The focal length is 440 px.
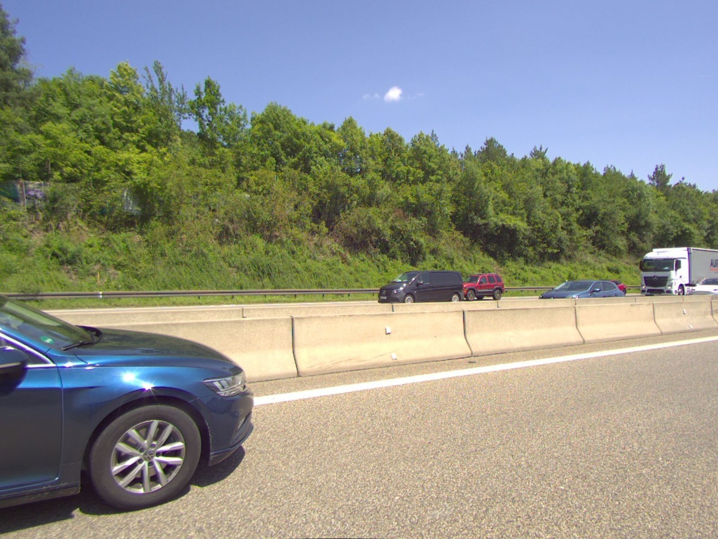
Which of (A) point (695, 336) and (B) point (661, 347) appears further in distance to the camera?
(A) point (695, 336)

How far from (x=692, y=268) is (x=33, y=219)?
168 ft

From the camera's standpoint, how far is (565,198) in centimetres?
5860

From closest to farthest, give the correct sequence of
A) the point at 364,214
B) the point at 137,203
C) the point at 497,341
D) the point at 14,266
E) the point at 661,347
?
the point at 497,341 < the point at 661,347 < the point at 14,266 < the point at 137,203 < the point at 364,214

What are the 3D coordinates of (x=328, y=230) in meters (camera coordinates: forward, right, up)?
(40.11, -2.83, 3.42)

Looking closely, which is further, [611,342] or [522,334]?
[611,342]

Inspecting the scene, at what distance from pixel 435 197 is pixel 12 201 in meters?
35.6

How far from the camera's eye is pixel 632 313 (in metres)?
11.7

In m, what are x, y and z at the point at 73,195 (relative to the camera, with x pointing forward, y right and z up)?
(31.14, -20.63, 5.11)

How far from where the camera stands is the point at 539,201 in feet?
180

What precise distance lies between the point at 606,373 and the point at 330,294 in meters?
22.7

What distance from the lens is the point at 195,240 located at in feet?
110

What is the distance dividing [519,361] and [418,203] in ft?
131

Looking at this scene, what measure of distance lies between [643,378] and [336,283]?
24.0 metres

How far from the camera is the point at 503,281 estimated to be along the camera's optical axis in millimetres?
31802

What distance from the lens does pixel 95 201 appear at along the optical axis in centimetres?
2998

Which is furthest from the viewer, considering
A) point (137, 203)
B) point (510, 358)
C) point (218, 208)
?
point (218, 208)

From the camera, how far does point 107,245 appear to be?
2883 centimetres

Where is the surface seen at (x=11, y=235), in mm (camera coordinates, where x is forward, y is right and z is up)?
(26442, -21419, 2049)

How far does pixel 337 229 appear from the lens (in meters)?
39.6

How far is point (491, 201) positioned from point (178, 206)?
33.0 meters

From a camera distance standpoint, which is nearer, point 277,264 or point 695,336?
point 695,336

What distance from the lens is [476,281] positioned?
101ft
